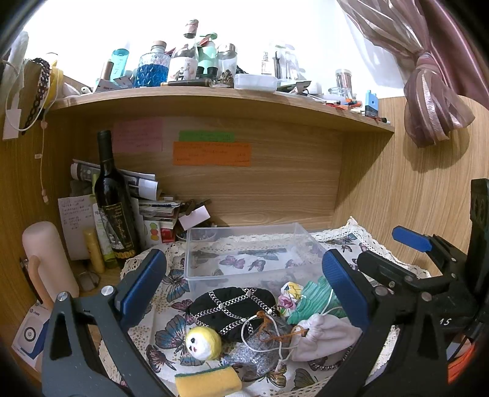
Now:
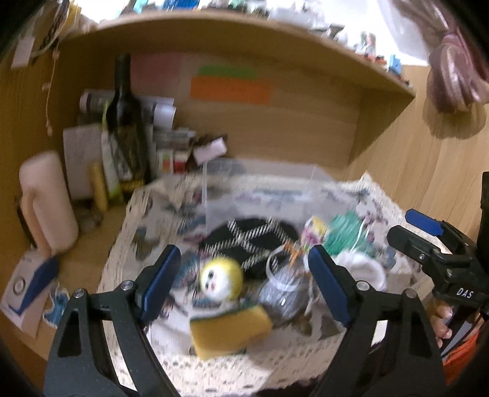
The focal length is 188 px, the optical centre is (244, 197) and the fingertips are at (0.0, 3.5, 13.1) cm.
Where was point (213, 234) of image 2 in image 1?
[197, 302]
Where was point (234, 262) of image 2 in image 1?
[213, 330]
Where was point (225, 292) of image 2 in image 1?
[205, 354]
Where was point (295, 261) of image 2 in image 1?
[268, 326]
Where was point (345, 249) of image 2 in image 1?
[315, 314]
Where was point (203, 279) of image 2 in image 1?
[187, 343]
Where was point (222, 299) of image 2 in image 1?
[204, 359]
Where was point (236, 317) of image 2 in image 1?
[212, 376]
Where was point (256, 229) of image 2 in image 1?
[233, 300]
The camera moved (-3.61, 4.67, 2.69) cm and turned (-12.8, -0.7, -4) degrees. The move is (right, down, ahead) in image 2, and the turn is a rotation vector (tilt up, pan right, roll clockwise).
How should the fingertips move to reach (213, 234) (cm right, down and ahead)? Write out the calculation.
Match in image 1: (197, 302)
Lens distortion: too large to triangulate
Depth ≈ 24.6 cm
Right of the camera ≈ -4.2 cm
Down from the camera ≈ 5.0 cm
Offset = (right, down, depth) - fingertips = (-4.2, 5.0, 24.6) - (0.0, 3.5, 13.1) = (-4.2, 1.5, 11.5) cm
If I closed now, would that point be between the fingertips? no
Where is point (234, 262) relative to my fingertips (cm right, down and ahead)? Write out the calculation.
Match in image 1: (213, 330)
Lens distortion: too large to triangulate
Depth ≈ 19.4 cm
Right of the camera ≈ -1.0 cm
Down from the camera ≈ 7.0 cm
Offset = (right, down, depth) - fingertips = (-1.0, 7.0, 19.4) - (0.0, 3.5, 13.1) = (-1.0, 3.5, 6.3) cm
If I closed now, would that point be between the fingertips? no
